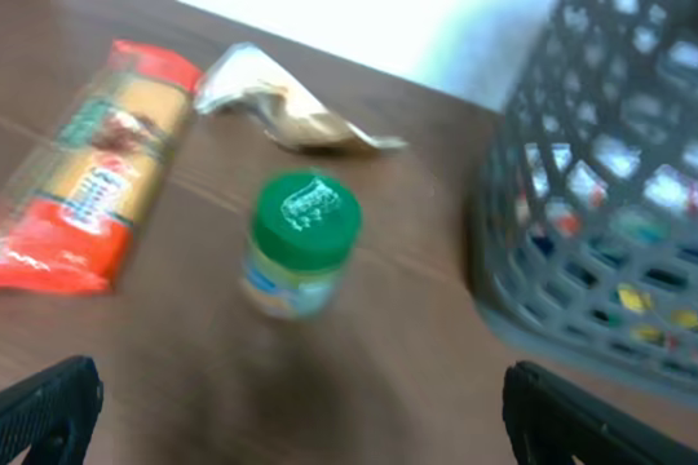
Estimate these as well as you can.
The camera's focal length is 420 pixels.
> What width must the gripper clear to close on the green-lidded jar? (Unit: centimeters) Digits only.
5.8
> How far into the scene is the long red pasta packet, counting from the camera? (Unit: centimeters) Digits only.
25.9
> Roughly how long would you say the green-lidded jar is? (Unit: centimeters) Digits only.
9.7
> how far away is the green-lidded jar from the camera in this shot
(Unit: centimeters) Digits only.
24.7
